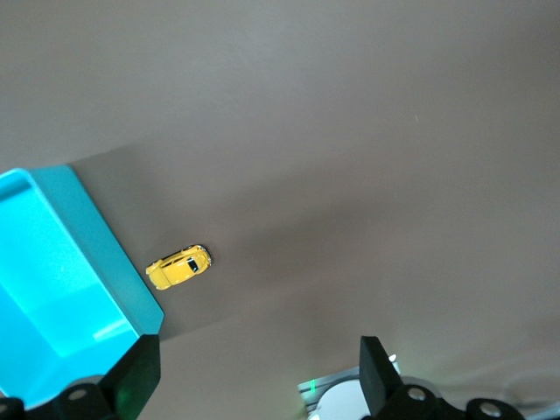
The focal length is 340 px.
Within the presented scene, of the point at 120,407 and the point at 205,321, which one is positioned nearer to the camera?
the point at 120,407

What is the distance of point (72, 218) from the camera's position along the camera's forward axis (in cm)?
41.5

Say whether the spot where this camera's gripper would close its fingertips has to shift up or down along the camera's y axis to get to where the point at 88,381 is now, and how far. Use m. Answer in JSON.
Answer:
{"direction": "down", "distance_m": 0.168}

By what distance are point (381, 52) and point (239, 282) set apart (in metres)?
0.382

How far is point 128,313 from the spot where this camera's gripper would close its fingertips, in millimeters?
347

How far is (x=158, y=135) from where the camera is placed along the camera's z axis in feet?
1.485

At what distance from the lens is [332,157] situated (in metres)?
0.468

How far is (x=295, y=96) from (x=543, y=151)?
35.8 centimetres

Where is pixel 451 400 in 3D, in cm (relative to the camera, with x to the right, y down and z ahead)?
(31.3, 34.6, 62.4)

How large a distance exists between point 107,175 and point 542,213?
0.639 meters

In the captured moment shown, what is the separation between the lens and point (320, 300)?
0.547 metres

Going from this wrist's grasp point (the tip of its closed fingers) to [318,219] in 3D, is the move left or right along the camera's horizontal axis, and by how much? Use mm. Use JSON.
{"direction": "right", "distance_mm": 63}

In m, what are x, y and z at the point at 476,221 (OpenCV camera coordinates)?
(0.291, 0.012, 0.506)

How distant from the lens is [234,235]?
0.506 meters

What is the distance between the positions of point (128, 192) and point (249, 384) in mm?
391

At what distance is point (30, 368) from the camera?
496 millimetres

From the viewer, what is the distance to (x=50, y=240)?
0.492m

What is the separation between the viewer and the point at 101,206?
484 millimetres

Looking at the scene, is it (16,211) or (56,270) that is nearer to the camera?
(16,211)

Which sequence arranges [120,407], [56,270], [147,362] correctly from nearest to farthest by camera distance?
[120,407] → [147,362] → [56,270]

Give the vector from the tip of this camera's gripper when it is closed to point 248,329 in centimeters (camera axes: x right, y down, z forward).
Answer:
(-4.6, 13.0, 39.9)

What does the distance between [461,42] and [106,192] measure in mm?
513

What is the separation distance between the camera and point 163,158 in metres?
0.463

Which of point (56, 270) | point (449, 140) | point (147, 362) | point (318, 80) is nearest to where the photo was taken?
point (147, 362)

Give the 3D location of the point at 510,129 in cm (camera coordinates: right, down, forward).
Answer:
(31.2, -11.5, 46.1)

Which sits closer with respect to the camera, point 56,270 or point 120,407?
point 120,407

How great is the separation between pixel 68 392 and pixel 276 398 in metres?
0.586
